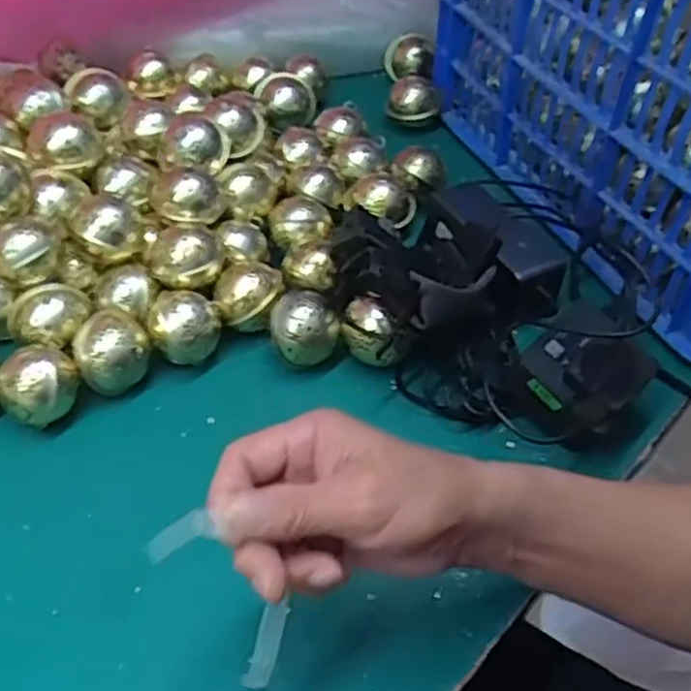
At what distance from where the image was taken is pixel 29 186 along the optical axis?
2.023ft

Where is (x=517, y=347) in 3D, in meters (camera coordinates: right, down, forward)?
(0.134, 0.001, 0.590)

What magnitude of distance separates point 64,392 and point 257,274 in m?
0.17

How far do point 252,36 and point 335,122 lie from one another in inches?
10.92

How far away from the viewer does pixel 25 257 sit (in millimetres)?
571

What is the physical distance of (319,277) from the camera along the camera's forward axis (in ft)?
2.06

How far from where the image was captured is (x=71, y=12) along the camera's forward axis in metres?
1.22

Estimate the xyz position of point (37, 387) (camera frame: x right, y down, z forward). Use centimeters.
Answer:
(-22.0, 3.0, 53.0)

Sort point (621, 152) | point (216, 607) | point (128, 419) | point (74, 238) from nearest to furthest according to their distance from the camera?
point (216, 607)
point (128, 419)
point (74, 238)
point (621, 152)

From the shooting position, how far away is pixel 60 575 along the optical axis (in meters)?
0.48

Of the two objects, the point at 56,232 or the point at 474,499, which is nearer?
the point at 474,499

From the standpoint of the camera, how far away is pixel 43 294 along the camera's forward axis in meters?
0.59

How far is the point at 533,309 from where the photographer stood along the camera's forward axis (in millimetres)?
614

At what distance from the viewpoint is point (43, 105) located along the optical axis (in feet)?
2.45

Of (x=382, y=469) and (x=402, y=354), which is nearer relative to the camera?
(x=382, y=469)

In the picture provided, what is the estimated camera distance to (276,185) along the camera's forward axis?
0.71 m

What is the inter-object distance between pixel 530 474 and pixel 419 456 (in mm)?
68

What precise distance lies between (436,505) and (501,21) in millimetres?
711

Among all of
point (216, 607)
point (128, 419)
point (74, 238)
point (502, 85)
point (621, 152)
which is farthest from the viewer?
point (502, 85)

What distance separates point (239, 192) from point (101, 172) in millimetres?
129

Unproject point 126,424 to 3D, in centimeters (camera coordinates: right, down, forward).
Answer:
(-16.2, 5.8, 55.0)

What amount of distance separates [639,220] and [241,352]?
0.37 metres

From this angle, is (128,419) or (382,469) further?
(128,419)
